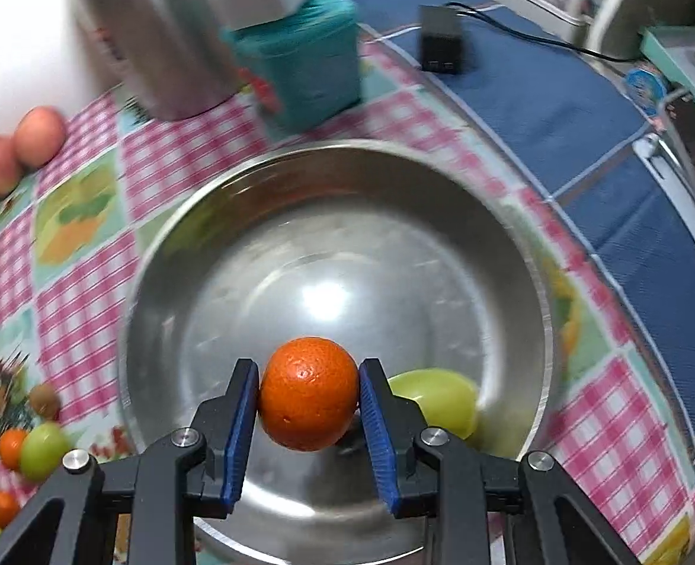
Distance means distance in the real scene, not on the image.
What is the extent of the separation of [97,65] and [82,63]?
2.0 cm

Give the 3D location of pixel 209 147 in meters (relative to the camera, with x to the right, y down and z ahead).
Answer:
(-0.110, -0.110, 0.265)

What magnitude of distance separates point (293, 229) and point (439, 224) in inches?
3.52

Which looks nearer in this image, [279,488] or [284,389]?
[284,389]

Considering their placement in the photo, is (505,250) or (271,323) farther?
(271,323)

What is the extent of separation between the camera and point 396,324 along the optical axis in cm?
19.9

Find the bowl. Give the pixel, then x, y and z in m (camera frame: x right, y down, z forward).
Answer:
[199, 248], at (-0.091, -0.021, 0.211)

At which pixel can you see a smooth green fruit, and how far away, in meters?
(442, 396), 0.147 meters

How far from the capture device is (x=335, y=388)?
0.105 m

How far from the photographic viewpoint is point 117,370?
170mm

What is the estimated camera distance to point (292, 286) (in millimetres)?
213

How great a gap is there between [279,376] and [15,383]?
0.932 feet

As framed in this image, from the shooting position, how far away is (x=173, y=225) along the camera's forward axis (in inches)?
7.81

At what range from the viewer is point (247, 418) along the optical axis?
0.288 ft

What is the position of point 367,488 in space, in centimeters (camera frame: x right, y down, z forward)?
(1.3, 10.6, 16.7)

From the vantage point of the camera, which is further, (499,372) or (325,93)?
(325,93)

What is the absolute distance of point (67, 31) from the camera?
9.64 inches

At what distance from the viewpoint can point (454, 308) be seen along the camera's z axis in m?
0.196

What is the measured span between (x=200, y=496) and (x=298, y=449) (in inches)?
2.10

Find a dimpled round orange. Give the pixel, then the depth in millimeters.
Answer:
(309, 393), 102 millimeters
